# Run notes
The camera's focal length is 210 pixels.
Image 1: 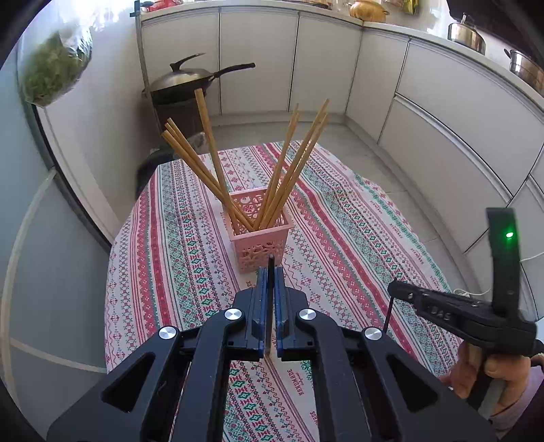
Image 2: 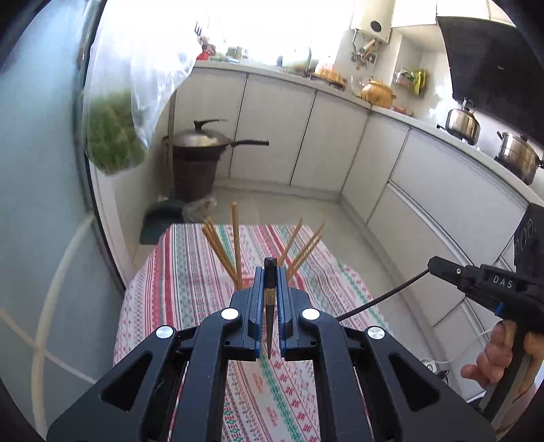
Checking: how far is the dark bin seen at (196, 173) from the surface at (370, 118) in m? ~1.112 m
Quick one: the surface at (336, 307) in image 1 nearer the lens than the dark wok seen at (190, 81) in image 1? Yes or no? yes
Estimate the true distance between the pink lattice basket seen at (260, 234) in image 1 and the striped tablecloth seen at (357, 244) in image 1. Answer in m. ~0.207 m
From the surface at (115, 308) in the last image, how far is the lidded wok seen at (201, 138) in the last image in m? ~0.759 m
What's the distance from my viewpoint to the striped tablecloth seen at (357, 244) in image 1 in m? ~0.357 m
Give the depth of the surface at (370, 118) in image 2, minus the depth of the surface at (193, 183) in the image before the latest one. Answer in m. 0.708 m
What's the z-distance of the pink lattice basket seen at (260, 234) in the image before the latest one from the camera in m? ~0.238 m
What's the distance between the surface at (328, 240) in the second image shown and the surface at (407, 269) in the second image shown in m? ~0.469 m
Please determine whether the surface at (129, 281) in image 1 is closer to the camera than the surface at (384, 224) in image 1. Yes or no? yes
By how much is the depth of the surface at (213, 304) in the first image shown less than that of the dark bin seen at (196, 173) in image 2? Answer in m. 0.660 m
